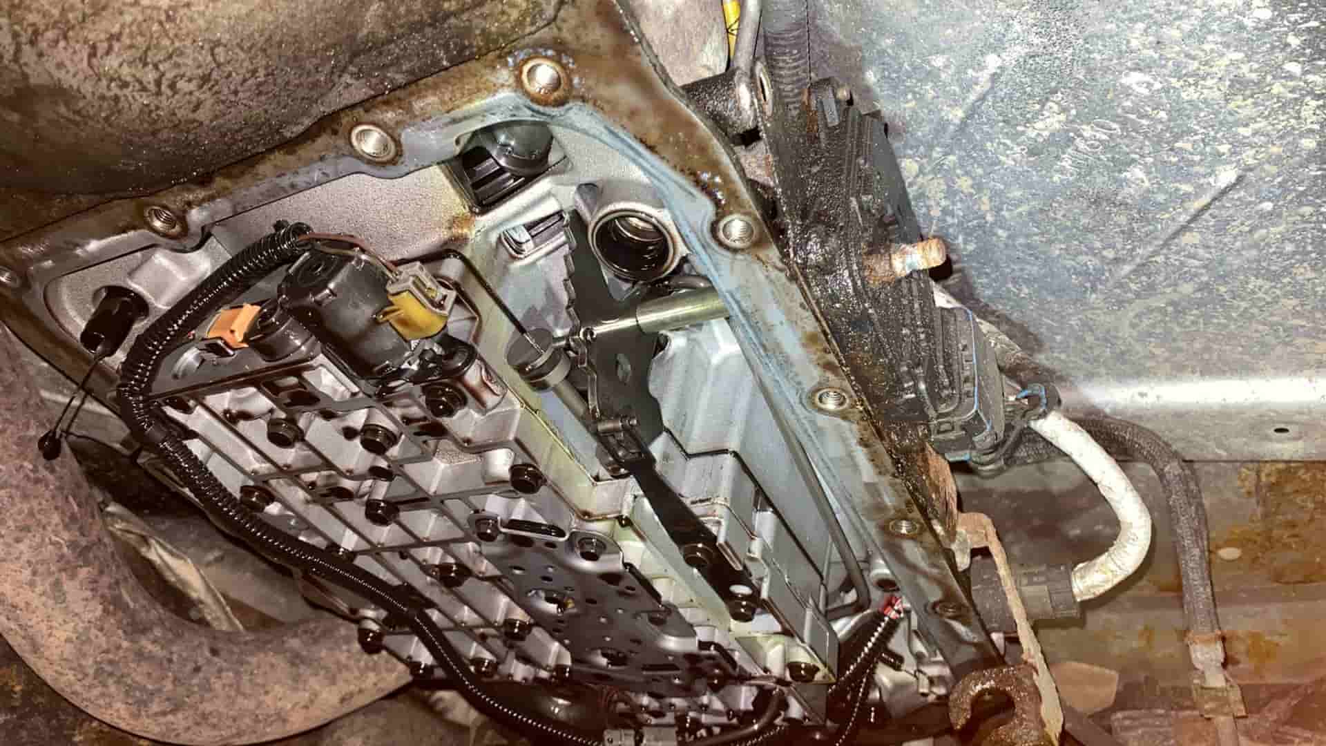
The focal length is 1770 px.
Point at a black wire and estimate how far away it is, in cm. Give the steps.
Pixel: (76, 394)
Endpoints: (54, 432), (101, 354)
Span in the image = sqrt((101 - 54)**2 + (432 - 354)**2) = 91 px
Real span ~ 4.3 cm
Distance from the camera = focal length * real span / span in the image = 1770 * 4.3 / 91 = 83.6 cm
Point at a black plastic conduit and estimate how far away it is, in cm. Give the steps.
Pixel: (1174, 494)
Endpoints: (1083, 417), (1219, 629)
Span in the image = sqrt((1219 - 1083)**2 + (629 - 417)**2) = 252 px
Real span ~ 12.9 cm
Distance from the camera = focal length * real span / span in the image = 1770 * 12.9 / 252 = 90.6 cm
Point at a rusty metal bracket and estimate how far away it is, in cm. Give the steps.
Pixel: (1032, 653)
Endpoints: (978, 512), (1032, 744)
Span in the image = sqrt((1032 - 978)**2 + (744 - 512)**2) = 238 px
Real span ~ 11.6 cm
Distance from the camera = focal length * real span / span in the image = 1770 * 11.6 / 238 = 86.3 cm
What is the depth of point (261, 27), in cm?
66.6
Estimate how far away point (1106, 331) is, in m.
0.92
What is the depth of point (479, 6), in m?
0.66
